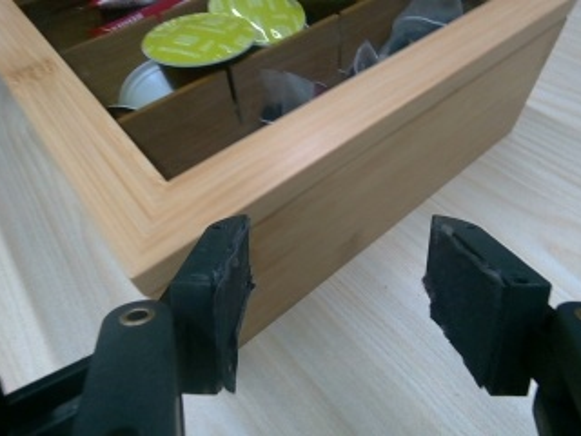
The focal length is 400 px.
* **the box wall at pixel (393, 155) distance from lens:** 6.3 in
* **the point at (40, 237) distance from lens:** 8.9 in
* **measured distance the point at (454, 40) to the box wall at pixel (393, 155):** 2.2 in
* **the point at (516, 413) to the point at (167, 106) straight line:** 7.6 in
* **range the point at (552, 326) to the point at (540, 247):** 6.3 in
